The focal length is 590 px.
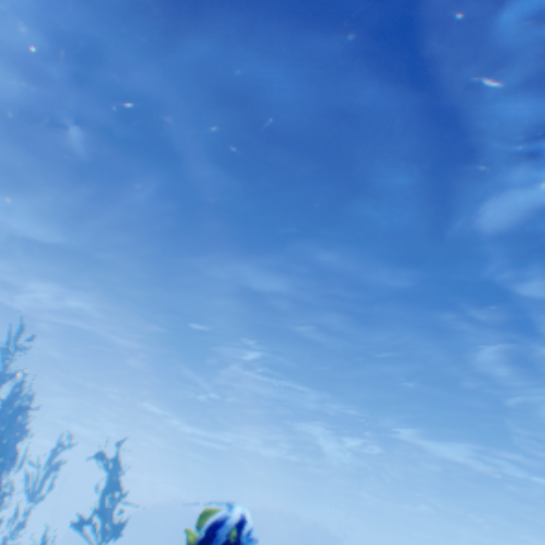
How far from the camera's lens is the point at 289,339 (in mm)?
18981

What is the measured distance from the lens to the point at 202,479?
2155 inches

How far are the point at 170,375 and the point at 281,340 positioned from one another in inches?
346

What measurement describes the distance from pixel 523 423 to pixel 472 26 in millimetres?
16372

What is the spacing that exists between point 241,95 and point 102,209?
6028mm

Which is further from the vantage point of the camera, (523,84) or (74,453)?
(74,453)

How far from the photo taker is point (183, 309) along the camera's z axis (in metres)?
19.1

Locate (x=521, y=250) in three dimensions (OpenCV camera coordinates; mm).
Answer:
(5055, -406, 11788)

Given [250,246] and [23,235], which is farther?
[23,235]

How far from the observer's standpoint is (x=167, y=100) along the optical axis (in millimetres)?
10830

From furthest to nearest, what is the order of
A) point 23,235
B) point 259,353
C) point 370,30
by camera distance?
point 259,353, point 23,235, point 370,30

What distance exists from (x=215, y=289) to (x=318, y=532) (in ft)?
81.0

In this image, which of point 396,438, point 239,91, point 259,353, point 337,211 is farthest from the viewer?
point 396,438

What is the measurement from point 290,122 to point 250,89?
899 mm

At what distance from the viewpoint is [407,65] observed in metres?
8.80

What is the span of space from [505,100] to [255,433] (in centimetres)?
2629

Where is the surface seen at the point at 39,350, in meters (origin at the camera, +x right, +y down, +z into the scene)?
(-10.80, 3.75, 27.91)

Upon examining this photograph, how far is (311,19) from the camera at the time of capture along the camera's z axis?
860cm

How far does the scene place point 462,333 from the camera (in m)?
15.6

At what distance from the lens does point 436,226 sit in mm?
11858

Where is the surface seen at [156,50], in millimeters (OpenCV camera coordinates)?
(-1829, -3484, 9895)

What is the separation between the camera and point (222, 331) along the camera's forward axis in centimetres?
1992

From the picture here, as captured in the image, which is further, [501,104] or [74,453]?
[74,453]
